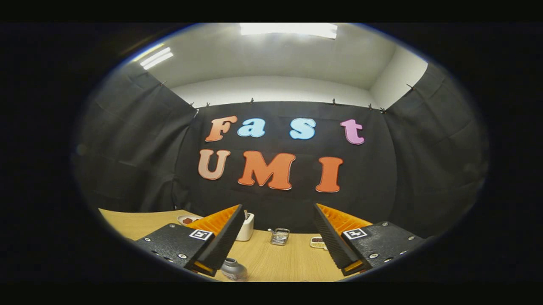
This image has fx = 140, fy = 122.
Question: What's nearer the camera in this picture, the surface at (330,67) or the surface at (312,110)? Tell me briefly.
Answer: I'd say the surface at (312,110).

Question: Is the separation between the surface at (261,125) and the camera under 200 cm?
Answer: Yes.

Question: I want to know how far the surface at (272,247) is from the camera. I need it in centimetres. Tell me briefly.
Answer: Roughly 56.1 cm from the viewpoint.

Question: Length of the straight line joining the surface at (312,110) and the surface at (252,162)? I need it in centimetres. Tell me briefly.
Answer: Approximately 64.4 cm.

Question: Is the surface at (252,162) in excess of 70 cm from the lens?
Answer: Yes.

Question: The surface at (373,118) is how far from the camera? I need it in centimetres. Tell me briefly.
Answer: 91.8 cm, roughly.

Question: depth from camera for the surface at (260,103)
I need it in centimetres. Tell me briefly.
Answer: 109.5 cm.

